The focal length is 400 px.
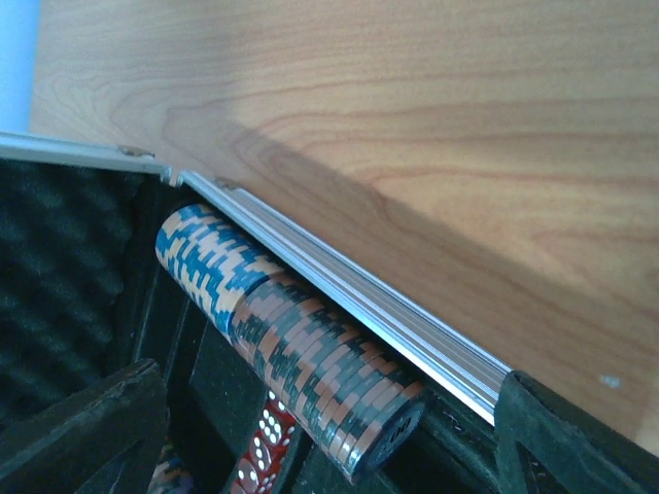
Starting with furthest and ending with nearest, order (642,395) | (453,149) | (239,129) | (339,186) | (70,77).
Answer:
1. (70,77)
2. (239,129)
3. (339,186)
4. (453,149)
5. (642,395)

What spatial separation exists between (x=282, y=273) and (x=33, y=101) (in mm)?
598

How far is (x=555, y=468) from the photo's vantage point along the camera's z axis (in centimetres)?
7.1

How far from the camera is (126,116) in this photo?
1.093 ft

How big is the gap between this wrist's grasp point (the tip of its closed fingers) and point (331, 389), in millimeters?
30

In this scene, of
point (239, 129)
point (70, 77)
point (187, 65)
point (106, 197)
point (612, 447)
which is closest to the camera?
point (612, 447)

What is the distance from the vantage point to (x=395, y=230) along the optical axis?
0.511 feet

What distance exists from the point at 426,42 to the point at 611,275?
9.9 centimetres

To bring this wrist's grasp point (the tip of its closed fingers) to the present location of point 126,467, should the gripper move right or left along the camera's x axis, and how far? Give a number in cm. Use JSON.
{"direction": "left", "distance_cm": 4.2}

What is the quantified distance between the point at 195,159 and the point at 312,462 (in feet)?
0.617

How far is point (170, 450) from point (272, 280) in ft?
0.533

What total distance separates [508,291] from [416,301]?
0.034 m

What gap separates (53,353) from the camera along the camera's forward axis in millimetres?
211

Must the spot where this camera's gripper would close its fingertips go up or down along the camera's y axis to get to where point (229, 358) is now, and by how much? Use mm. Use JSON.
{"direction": "down", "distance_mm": 28}

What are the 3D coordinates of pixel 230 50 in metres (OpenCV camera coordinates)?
(-0.057, -0.112, 0.231)

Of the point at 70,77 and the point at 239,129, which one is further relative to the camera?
the point at 70,77

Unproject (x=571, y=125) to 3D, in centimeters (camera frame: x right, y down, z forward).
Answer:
(7.0, -3.5, 11.5)

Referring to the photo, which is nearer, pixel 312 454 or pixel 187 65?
pixel 312 454

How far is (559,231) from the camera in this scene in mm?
117

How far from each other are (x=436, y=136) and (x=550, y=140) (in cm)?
3.8

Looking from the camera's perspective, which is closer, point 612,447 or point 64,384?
point 612,447

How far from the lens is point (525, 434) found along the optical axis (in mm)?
81

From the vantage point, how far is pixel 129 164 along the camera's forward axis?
0.610 ft

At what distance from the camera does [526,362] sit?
12.3 centimetres

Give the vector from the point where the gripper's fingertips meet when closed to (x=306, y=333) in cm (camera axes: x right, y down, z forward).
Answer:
(-0.9, -0.3, 4.0)

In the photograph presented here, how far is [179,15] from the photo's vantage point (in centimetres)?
27.1

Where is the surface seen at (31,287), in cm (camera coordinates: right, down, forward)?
(-14.3, 2.0, 19.1)
